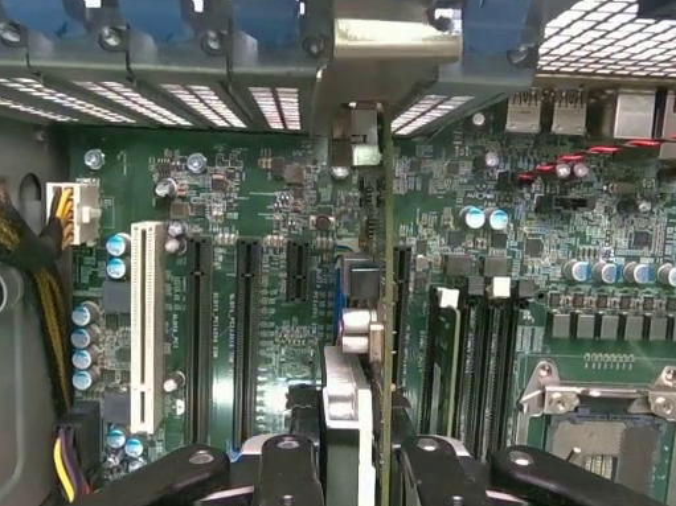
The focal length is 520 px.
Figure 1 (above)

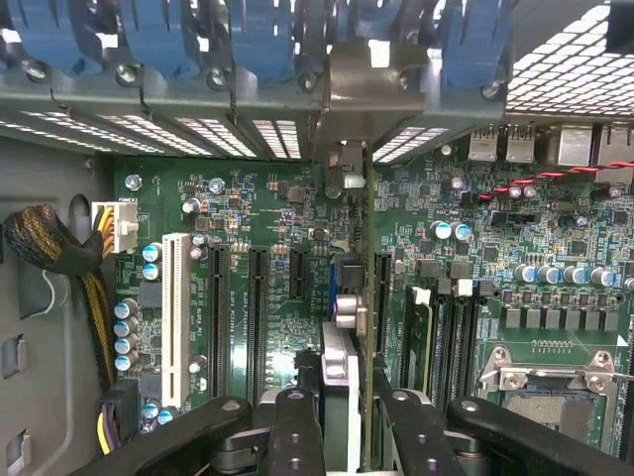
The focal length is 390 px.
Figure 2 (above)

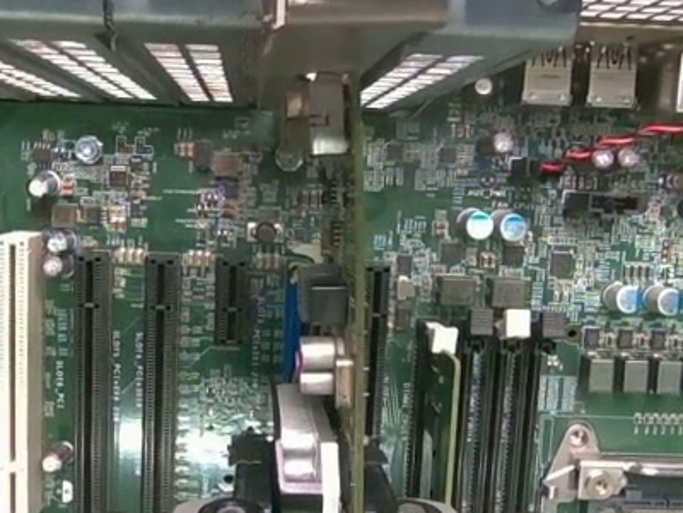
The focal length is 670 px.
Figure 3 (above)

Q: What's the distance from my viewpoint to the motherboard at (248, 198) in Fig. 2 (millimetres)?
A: Approximately 197 millimetres.
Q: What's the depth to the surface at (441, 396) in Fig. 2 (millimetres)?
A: 206 millimetres, roughly.
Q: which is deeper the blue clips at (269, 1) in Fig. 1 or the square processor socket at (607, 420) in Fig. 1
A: The square processor socket is the more distant one.
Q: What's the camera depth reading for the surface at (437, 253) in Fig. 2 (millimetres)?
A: It's roughly 201 millimetres from the lens.
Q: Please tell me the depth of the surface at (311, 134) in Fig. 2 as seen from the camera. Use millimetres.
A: Depth: 122 millimetres.
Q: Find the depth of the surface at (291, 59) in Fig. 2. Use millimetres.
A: The depth is 79 millimetres.
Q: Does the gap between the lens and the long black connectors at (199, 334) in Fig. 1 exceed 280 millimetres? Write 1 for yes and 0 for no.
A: 0
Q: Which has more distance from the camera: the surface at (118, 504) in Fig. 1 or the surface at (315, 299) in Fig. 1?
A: The surface at (315, 299) in Fig. 1 is further.
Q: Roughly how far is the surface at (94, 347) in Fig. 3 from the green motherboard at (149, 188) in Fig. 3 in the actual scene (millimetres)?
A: Somewhere around 50 millimetres.
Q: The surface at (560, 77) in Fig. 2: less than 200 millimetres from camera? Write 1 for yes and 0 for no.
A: 1
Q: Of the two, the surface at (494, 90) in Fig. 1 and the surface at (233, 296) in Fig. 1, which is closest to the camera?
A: That would be the surface at (494, 90) in Fig. 1.
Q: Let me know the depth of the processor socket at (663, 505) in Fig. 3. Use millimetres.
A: That's 221 millimetres.
